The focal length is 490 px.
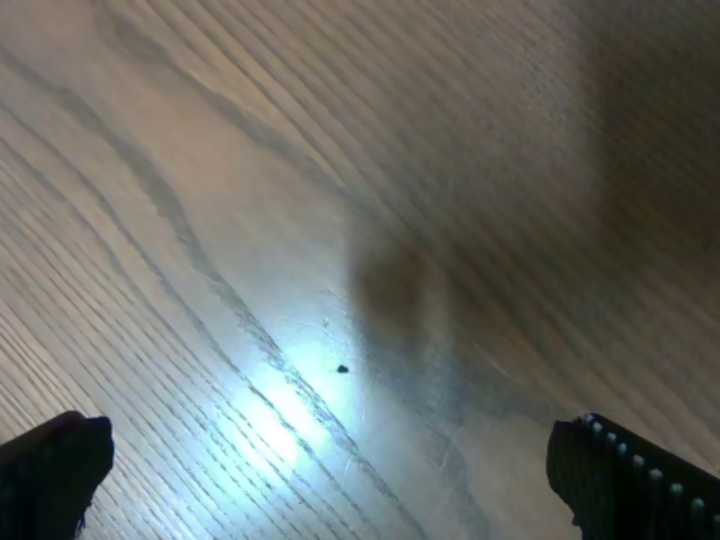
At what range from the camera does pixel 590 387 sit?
18.2 cm

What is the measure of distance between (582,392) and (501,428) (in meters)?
0.03

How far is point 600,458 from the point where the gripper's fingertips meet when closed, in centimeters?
4.9

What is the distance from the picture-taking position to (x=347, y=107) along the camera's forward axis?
0.643ft

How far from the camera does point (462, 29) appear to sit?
190 mm

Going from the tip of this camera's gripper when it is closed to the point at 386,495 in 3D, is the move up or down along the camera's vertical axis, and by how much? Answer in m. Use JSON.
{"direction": "down", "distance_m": 0.055}

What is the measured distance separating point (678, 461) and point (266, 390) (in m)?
0.15

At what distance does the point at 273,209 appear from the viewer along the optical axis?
0.20 meters

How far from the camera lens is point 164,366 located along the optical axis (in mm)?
206

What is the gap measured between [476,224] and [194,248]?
0.12 m

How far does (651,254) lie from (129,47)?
0.23m

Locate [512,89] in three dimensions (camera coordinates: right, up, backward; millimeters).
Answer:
(57, 68, -187)

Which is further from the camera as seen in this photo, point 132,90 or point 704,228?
point 132,90

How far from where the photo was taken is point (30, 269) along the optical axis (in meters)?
0.22

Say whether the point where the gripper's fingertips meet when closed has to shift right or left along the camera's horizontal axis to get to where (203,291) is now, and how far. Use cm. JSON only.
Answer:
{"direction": "left", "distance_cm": 6.0}

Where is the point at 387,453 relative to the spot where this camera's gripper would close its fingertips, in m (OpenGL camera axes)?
(0.017, -0.038, -0.097)

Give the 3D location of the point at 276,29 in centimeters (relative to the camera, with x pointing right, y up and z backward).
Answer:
(-3.5, 10.0, -20.1)

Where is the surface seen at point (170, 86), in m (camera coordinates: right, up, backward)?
(-0.083, 0.080, -0.207)

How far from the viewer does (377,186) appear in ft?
0.64

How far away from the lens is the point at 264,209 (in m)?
0.20

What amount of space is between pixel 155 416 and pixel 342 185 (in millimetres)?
128

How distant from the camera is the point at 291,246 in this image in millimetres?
199

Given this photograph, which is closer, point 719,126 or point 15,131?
point 719,126

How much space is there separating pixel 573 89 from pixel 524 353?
3.91 inches

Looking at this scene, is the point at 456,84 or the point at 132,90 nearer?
the point at 456,84
